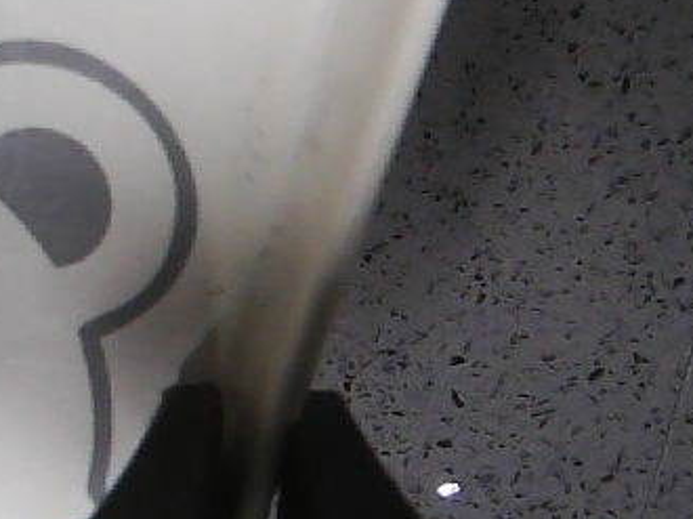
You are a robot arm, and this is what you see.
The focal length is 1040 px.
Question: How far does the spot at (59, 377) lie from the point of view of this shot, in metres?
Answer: Its depth is about 0.126m.

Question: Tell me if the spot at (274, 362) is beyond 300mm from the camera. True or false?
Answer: false

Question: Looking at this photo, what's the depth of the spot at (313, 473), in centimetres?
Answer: Looks like 9.7cm.

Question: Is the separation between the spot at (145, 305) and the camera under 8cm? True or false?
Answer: false

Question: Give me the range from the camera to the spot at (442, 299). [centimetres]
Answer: I'd say 23.2cm.

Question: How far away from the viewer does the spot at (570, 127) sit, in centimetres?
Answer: Estimated at 22.4cm.

